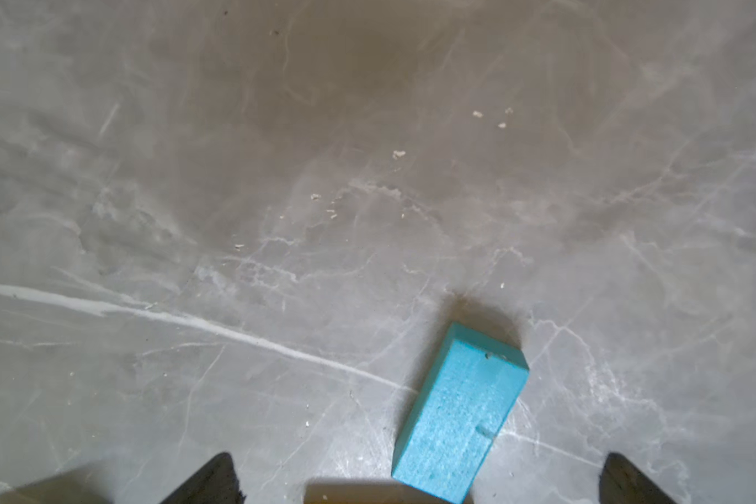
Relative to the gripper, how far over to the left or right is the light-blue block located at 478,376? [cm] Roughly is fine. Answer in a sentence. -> The left/right displacement of the light-blue block located at 478,376 relative to the tool tip is 3 cm right.
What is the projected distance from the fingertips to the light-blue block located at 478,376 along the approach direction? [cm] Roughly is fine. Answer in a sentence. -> For the fingertips to be even with the light-blue block located at 478,376, the arm must advance 4 cm.
